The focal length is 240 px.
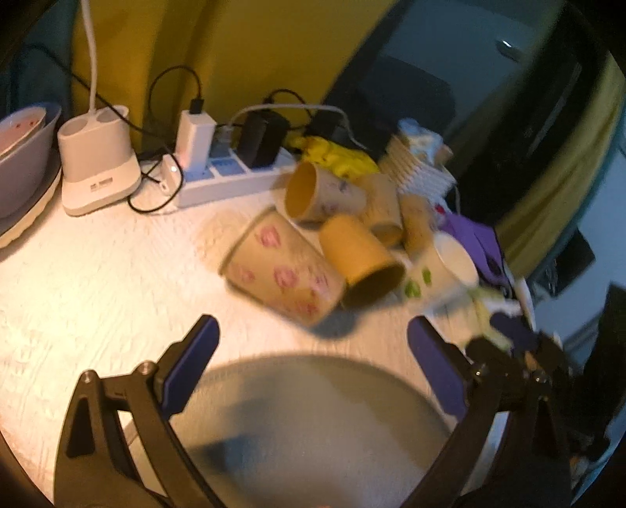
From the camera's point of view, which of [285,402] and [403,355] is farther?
[403,355]

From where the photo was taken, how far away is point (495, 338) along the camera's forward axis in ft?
0.739

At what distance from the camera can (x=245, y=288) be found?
174 mm

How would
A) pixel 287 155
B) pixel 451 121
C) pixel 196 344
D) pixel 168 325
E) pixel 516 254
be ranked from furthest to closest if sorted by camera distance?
pixel 516 254 > pixel 451 121 > pixel 287 155 > pixel 168 325 > pixel 196 344

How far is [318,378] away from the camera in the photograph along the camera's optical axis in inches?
6.84

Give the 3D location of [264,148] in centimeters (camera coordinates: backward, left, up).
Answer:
(-26.1, 5.6, 12.4)

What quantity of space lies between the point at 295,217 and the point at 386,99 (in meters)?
0.310

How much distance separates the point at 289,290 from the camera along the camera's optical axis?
6.52 inches

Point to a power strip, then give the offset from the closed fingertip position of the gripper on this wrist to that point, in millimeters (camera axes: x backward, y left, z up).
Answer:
(235, 178), offset (-124, 87, 120)

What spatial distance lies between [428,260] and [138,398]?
256 mm

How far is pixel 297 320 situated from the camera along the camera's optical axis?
0.181 m

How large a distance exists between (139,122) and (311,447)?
14.06 inches

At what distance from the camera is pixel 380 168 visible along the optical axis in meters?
0.388

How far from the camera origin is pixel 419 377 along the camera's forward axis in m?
0.210

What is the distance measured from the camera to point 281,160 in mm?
318

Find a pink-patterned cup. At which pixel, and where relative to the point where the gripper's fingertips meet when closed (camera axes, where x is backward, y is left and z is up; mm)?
(284,272), offset (-33, 19, 22)

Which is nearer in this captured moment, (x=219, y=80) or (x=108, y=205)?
(x=108, y=205)

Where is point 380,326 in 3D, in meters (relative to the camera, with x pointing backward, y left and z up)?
(-0.236, -0.073, -0.078)

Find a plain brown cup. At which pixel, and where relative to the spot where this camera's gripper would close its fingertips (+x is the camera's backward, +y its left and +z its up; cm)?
(362,262), offset (-7.2, -4.4, 2.7)

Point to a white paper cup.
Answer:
(442, 268)

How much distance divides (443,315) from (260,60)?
396mm
